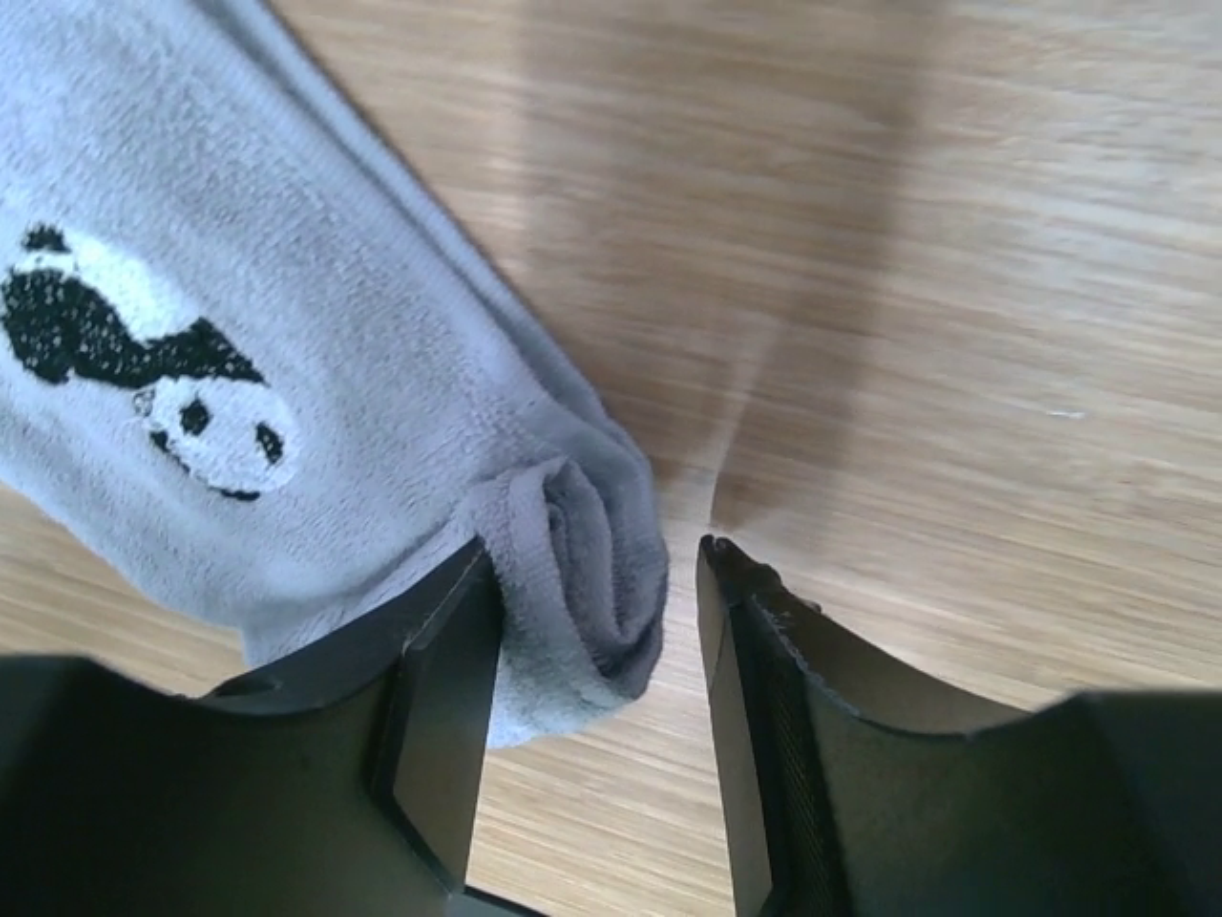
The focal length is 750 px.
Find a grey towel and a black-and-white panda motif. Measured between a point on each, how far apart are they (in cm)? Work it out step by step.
Grey towel: at (277, 390), depth ≈ 14.8 cm
Black-and-white panda motif: at (86, 314), depth ≈ 14.8 cm
Offset in the image plane ≈ 4.1 cm
Depth offset = 14.8 - 14.8 = 0.0 cm
Distance = √(offset in the image plane² + depth offset²) = √(4.1² + 0.0²) = 4.1 cm
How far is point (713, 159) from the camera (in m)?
0.11
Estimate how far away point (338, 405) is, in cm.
14.8
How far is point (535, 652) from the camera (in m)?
0.14
